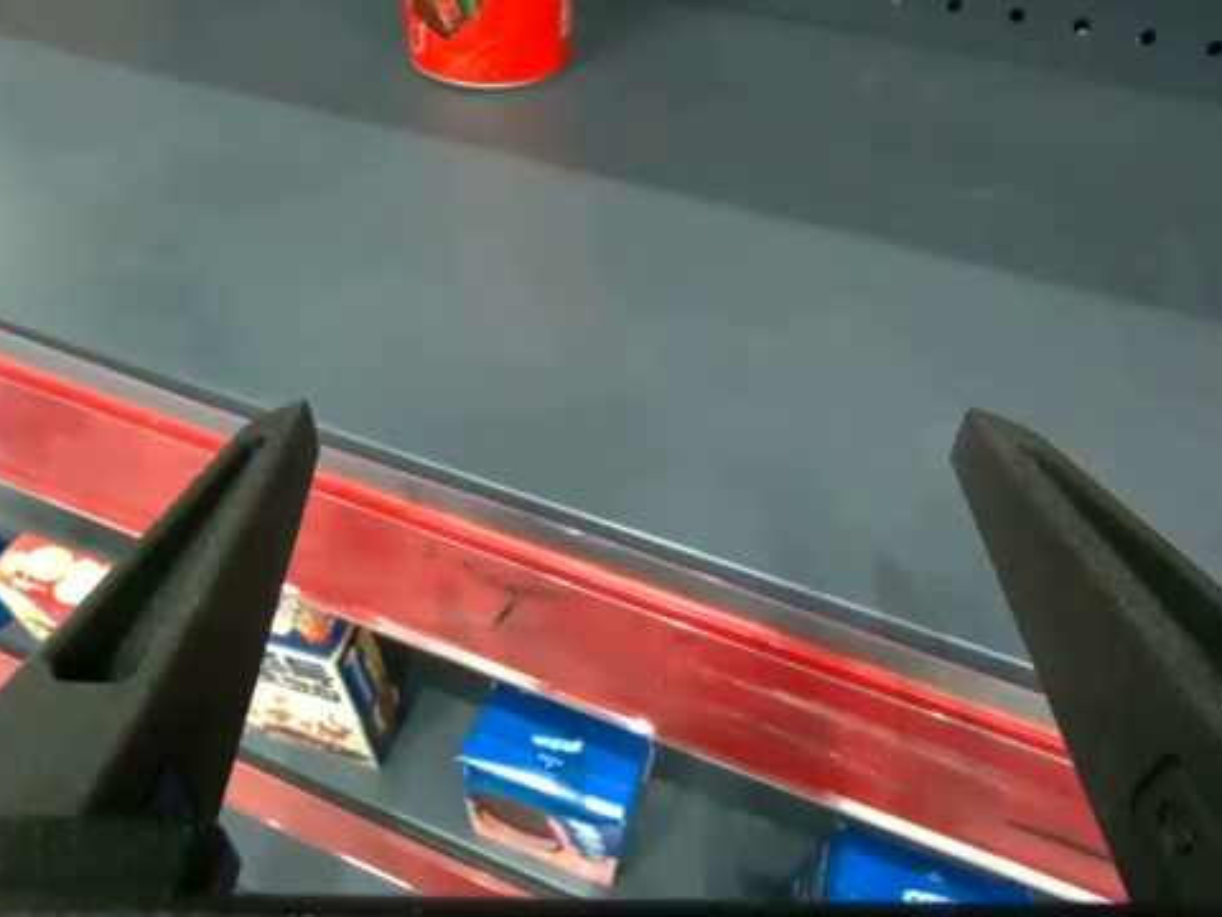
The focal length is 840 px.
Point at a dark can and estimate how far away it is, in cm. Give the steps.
Pixel: (487, 42)
Opposite edges: (408, 44), (568, 44)
Span in pixels = 568 - 408 = 160 px
Actual span ~ 5.9 cm
Distance from the camera = focal length * actual span / span in pixels = 840 * 5.9 / 160 = 31.0 cm
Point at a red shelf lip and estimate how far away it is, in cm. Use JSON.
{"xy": [933, 765], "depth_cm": 17.2}
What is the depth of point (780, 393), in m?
0.210
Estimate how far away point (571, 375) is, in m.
0.212
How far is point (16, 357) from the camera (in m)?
0.209
